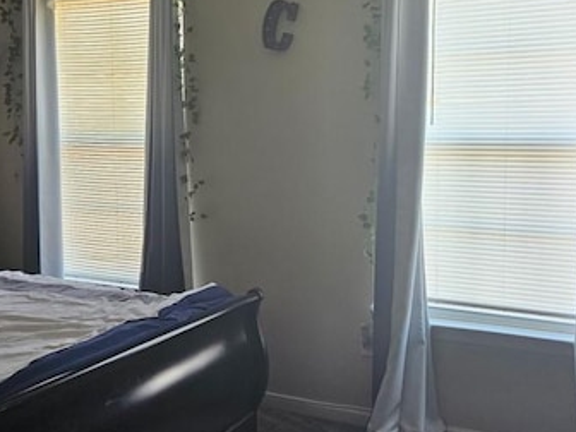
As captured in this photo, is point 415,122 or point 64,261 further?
point 64,261

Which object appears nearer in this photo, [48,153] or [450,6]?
[450,6]

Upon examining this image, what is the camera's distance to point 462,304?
131 inches

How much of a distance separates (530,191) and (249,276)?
136 centimetres

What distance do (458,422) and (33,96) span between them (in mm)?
2667

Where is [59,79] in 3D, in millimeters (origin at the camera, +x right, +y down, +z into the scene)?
(-1247, -743, 4107)

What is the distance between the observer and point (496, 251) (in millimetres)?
3226

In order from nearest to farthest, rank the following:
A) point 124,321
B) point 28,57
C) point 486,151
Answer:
point 124,321 → point 486,151 → point 28,57

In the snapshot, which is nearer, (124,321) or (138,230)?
(124,321)

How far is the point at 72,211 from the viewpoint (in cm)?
417

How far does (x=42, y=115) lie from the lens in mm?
4038

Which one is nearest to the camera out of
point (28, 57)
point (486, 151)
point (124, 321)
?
point (124, 321)

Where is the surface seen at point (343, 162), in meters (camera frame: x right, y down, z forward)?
(0.25, -0.24, 3.44)

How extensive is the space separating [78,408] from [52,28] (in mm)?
2603

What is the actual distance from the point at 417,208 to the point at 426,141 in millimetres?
284

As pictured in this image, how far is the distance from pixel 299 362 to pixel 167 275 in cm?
77

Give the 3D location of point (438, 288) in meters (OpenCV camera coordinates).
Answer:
(0.65, 0.31, 3.36)

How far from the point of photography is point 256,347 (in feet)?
9.81

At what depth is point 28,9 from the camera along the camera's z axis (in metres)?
3.97

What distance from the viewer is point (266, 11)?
351 cm

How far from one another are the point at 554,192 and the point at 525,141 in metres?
0.23

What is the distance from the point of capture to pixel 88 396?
7.02 ft

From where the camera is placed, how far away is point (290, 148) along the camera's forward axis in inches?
140
